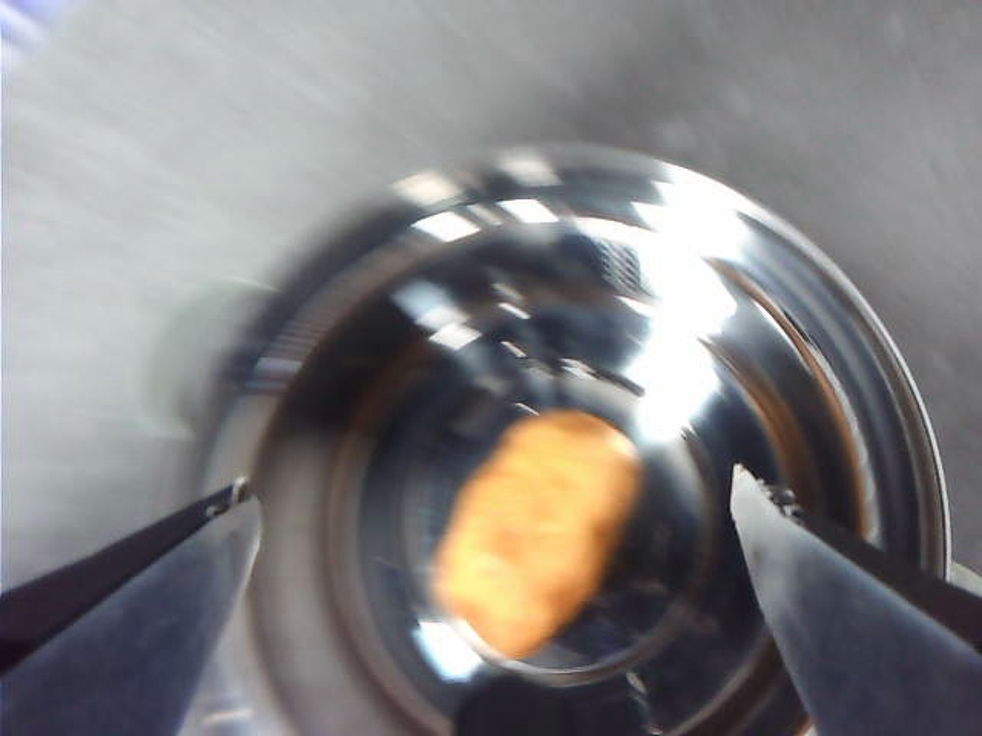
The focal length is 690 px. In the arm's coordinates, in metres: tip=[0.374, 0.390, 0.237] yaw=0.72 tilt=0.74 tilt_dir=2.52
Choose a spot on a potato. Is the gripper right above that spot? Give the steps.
Potato: at (537, 529)
Spot straight below the gripper: (563, 549)
Error right in the picture ≈ -0.008 m
Error up in the picture ≈ 0.006 m
Picture right, in the arm's axes = (cos(yaw), sin(yaw)) = (cos(0.72), sin(0.72)) = (0.752, 0.659)
Picture up, in the arm's axes = (-sin(yaw), cos(yaw)) = (-0.659, 0.752)
Move = error right × picture right + error up × picture up = -0.008 × (0.752, 0.659) + 0.006 × (-0.659, 0.752) = (-0.010, -0.001) m
New position = tip + move = (0.374, 0.390) + (-0.010, -0.001) = (0.364, 0.389) m
Distance to move = √((-0.010)² + (-0.001)²) = 0.010 m
Lined up (within 0.02 m)? 0.010 < 0.02, so yes
